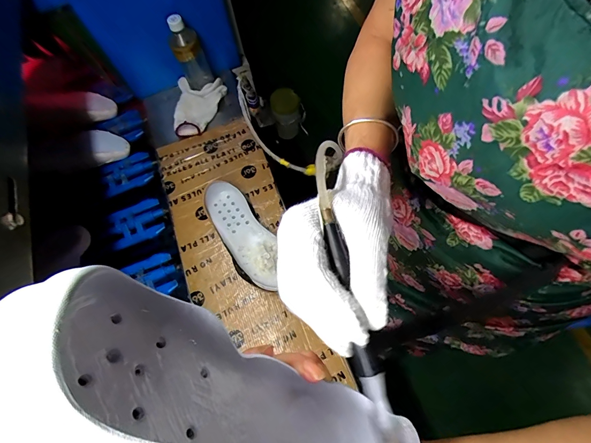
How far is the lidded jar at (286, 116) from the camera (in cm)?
85.7
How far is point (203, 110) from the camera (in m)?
0.710
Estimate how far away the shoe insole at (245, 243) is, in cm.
63.2
